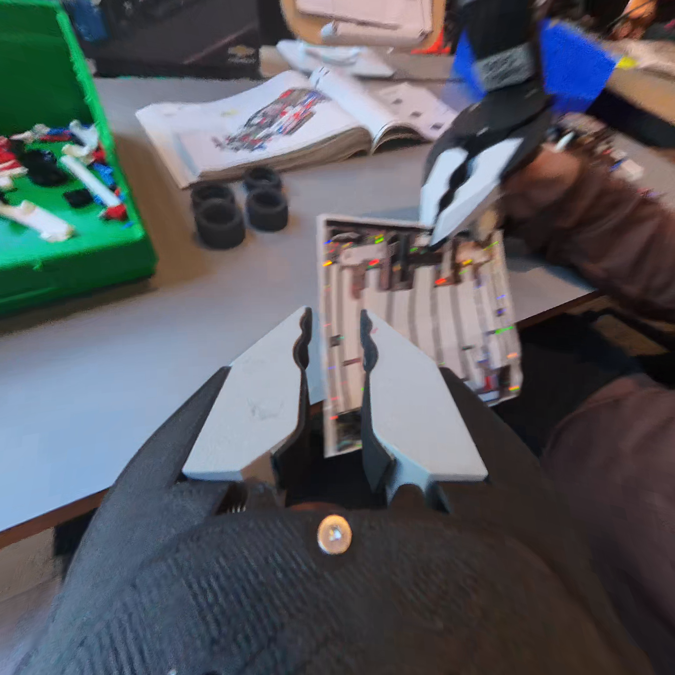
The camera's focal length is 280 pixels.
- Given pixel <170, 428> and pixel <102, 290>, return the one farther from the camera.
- Pixel <102, 290>
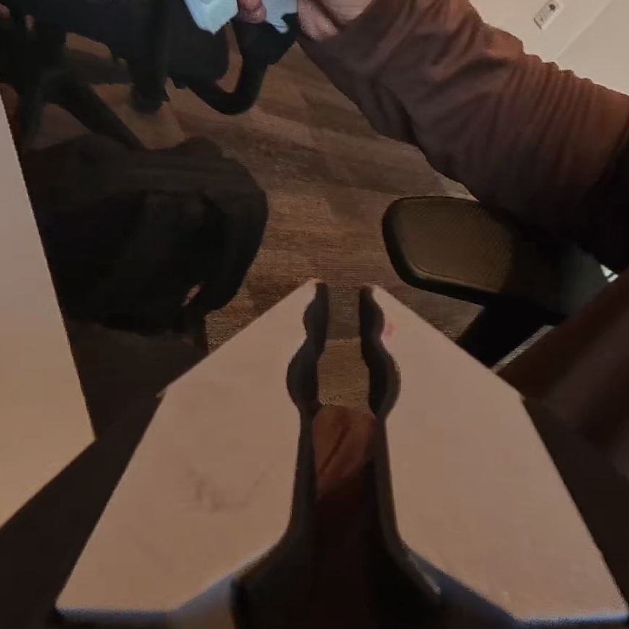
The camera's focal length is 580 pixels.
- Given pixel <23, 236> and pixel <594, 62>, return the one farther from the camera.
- Pixel <594, 62>
